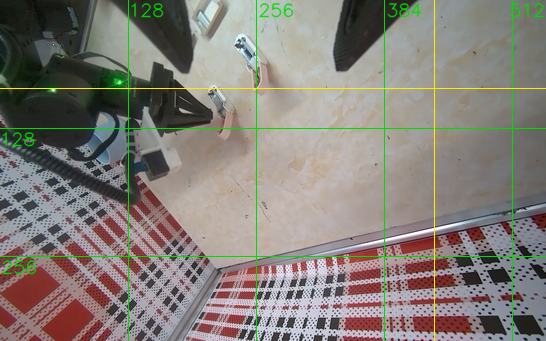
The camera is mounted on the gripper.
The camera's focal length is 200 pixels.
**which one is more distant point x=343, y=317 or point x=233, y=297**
Point x=233, y=297.

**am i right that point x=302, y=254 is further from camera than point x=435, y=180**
Yep.

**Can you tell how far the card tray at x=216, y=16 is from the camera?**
351 mm.

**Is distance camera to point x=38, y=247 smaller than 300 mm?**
Nope.

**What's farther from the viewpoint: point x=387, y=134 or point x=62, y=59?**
Point x=387, y=134.

